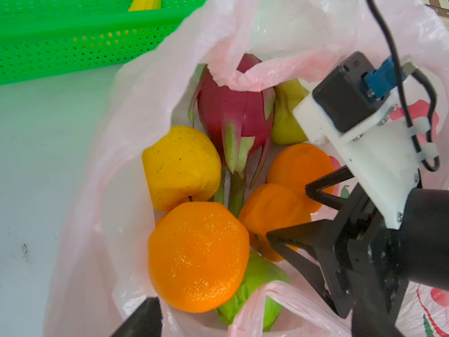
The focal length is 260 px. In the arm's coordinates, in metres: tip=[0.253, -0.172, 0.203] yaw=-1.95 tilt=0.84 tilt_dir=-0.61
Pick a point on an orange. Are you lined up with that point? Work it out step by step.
Orange: pixel (199, 252)
Spot straight below the gripper: (219, 292)
Offset right in the picture ≈ -0.015 m
Offset up in the picture ≈ 0.024 m
Picture right, in the arm's axes = (cos(yaw), sin(yaw)) = (cos(-1.95), sin(-1.95)) = (-0.370, -0.929)
Picture up, in the arm's axes = (-sin(yaw), cos(yaw)) = (0.929, -0.370)
Move = offset right × picture right + offset up × picture up = -0.015 × (-0.370, -0.929) + 0.024 × (0.929, -0.370) = (0.028, 0.005) m
New position = tip + move = (0.253, -0.172) + (0.028, 0.005) = (0.281, -0.167) m
Length of the move = √(0.028² + 0.005²) = 0.028 m
Lined up (within 0.02 m)? 0.028 ≥ 0.02, so no
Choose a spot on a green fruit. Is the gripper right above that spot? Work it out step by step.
Green fruit: pixel (262, 271)
Spot straight below the gripper: (219, 292)
Offset right in the picture ≈ 0.042 m
Offset up in the picture ≈ 0.011 m
Picture right, in the arm's axes = (cos(yaw), sin(yaw)) = (cos(-1.95), sin(-1.95)) = (-0.370, -0.929)
Picture up, in the arm's axes = (-sin(yaw), cos(yaw)) = (0.929, -0.370)
Move = offset right × picture right + offset up × picture up = 0.042 × (-0.370, -0.929) + 0.011 × (0.929, -0.370) = (-0.005, -0.043) m
New position = tip + move = (0.253, -0.172) + (-0.005, -0.043) = (0.248, -0.215) m
Length of the move = √((-0.005)² + (-0.043)²) = 0.043 m
Lined up (within 0.02 m)? 0.043 ≥ 0.02, so no
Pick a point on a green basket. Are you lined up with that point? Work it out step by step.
Green basket: pixel (6, 8)
Spot straight below the gripper: (219, 292)
Offset right in the picture ≈ -0.238 m
Offset up in the picture ≈ 0.270 m
Picture right, in the arm's axes = (cos(yaw), sin(yaw)) = (cos(-1.95), sin(-1.95)) = (-0.370, -0.929)
Picture up, in the arm's axes = (-sin(yaw), cos(yaw)) = (0.929, -0.370)
Move = offset right × picture right + offset up × picture up = -0.238 × (-0.370, -0.929) + 0.270 × (0.929, -0.370) = (0.339, 0.121) m
New position = tip + move = (0.253, -0.172) + (0.339, 0.121) = (0.592, -0.051) m
Length of the move = √(0.339² + 0.121²) = 0.360 m
Lined up (within 0.02 m)? 0.360 ≥ 0.02, so no
